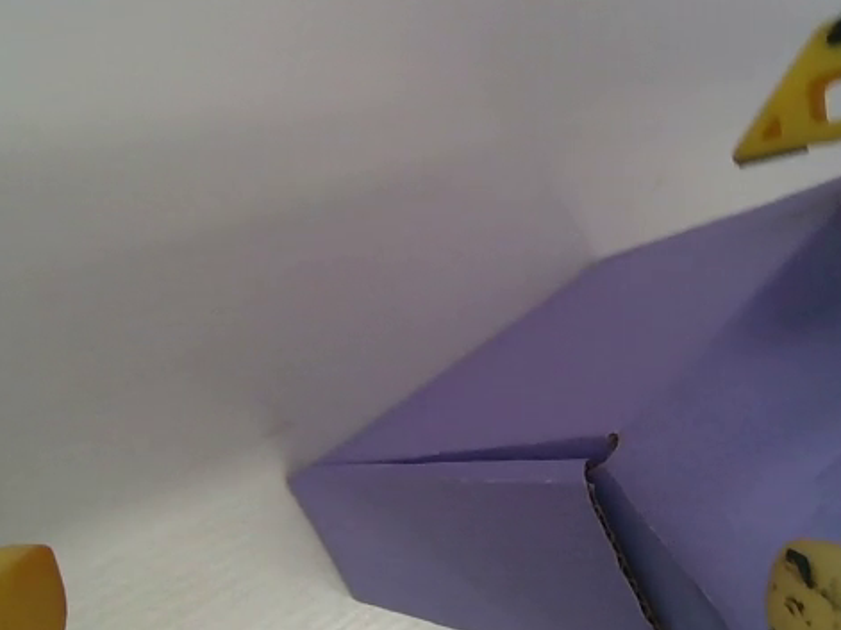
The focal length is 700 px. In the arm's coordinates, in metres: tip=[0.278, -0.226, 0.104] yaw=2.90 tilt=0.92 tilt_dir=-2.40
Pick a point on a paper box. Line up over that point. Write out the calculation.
Paper box: pixel (645, 463)
Where the gripper would land: (191, 548)
Gap right in the image ≈ 0.031 m
Gap up in the image ≈ 0.016 m
Image right, in the arm's axes = (cos(yaw), sin(yaw)) = (cos(2.90), sin(2.90)) = (-0.971, 0.239)
Image up, in the arm's axes = (-sin(yaw), cos(yaw)) = (-0.239, -0.971)
Move = gap right * image right + gap up * image up = 0.031 * (-0.971, 0.239) + 0.016 * (-0.239, -0.971) = (-0.034, -0.008) m
Target = tip + move = (0.278, -0.226) + (-0.034, -0.008) = (0.244, -0.234) m
Distance to move = sqrt((-0.034)^2 + (-0.008)^2) = 0.035 m
Lined up before moving (within 0.02 m)? 0.035 >= 0.02, so no
